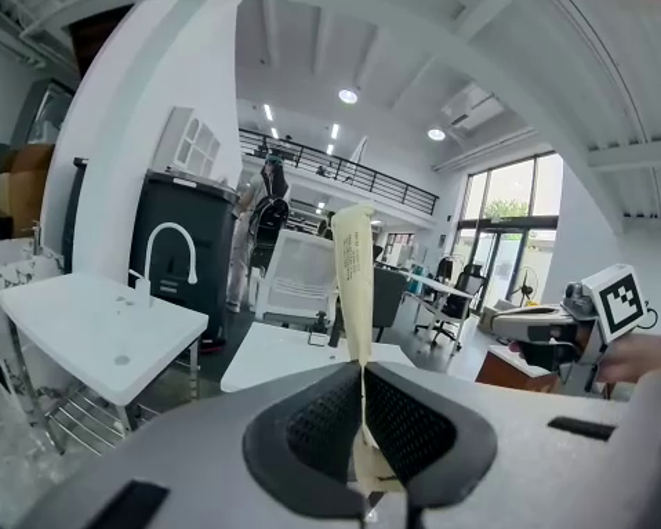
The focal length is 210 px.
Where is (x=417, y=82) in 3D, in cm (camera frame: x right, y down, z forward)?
(201.0, -455.3, 383.6)

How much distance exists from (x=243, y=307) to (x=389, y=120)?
21.282 ft

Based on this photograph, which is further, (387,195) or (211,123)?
(387,195)

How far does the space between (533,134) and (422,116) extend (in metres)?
3.113

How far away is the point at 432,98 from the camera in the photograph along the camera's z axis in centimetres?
414.6

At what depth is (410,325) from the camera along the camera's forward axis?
2.857 metres

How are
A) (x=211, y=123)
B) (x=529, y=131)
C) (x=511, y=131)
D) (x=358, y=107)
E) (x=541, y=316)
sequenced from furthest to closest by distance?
(x=358, y=107) → (x=511, y=131) → (x=529, y=131) → (x=211, y=123) → (x=541, y=316)

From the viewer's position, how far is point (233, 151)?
11.703ft

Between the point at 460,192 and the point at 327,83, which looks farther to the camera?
the point at 460,192

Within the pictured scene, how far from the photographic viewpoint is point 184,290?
1.088 meters

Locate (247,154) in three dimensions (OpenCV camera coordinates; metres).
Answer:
(-2.495, -3.209, 5.569)

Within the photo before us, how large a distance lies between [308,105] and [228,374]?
666.4 centimetres

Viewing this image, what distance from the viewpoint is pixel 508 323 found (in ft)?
0.660

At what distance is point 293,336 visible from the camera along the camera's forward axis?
2.775 ft

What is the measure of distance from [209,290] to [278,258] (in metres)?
0.471

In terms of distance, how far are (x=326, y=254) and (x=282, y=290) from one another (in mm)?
330

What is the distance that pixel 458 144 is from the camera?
206.84 inches

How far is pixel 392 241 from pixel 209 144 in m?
6.127

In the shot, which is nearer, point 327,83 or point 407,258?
point 327,83

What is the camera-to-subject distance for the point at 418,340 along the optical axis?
7.789 feet

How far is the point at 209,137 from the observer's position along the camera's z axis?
92.31 inches

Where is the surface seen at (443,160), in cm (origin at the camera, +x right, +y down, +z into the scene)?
(381.3, -360.4, 602.8)

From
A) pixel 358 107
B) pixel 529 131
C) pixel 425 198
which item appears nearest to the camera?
pixel 529 131
